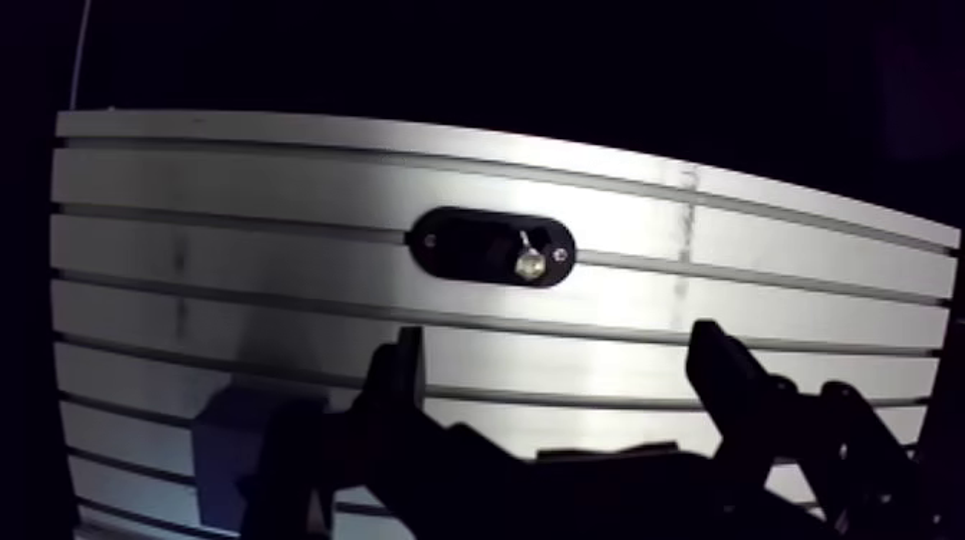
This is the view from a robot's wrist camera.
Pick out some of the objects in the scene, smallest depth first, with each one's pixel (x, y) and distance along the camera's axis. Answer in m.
1. dark blue box: [227, 434], 0.291 m
2. metal bolt: [530, 264], 0.330 m
3. black oval plate: [453, 243], 0.341 m

